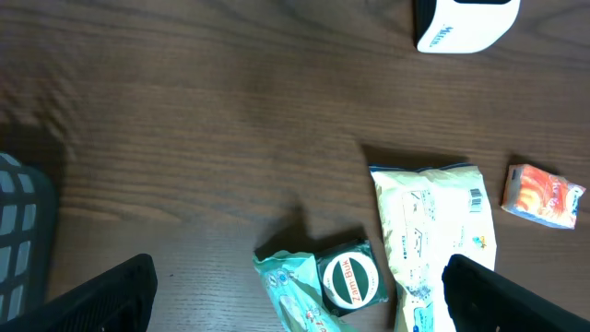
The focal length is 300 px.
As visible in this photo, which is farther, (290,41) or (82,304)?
(290,41)

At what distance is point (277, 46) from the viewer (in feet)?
1.087

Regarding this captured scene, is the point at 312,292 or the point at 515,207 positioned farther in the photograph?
the point at 515,207

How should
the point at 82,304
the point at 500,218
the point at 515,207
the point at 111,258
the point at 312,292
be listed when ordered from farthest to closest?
the point at 500,218
the point at 515,207
the point at 111,258
the point at 312,292
the point at 82,304

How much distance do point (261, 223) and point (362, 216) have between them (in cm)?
11.0

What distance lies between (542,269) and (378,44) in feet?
1.056

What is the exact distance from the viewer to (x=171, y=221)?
0.305 meters

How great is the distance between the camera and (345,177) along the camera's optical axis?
328 millimetres

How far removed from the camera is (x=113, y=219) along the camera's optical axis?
11.79 inches

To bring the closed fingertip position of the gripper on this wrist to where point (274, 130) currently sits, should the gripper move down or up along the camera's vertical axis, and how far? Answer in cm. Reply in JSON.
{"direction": "up", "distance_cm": 7.3}

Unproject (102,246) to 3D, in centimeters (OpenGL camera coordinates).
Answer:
(-19.5, -8.0, -29.6)

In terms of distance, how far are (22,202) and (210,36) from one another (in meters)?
0.229

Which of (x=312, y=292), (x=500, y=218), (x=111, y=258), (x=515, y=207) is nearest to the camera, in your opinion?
(x=312, y=292)

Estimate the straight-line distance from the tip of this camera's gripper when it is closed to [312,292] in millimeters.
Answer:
187

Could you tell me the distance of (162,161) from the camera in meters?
0.309

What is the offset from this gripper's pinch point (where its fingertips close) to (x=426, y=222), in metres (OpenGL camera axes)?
(0.119, -0.018, -0.179)

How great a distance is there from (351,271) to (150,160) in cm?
23.4

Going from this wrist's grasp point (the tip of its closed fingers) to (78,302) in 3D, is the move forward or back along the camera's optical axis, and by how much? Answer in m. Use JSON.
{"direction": "back", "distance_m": 0.027}

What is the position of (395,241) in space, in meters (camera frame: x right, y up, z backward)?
(0.091, -0.069, -0.277)

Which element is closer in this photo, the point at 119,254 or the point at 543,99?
the point at 119,254

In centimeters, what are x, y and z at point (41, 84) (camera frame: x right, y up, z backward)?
(-26.2, 8.4, -30.2)

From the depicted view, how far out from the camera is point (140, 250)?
11.81 inches

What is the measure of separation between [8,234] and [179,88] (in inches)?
7.37

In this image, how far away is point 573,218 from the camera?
0.319m

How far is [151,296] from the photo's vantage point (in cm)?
9.7

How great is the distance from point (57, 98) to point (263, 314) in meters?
0.306

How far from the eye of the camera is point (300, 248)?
31.7cm
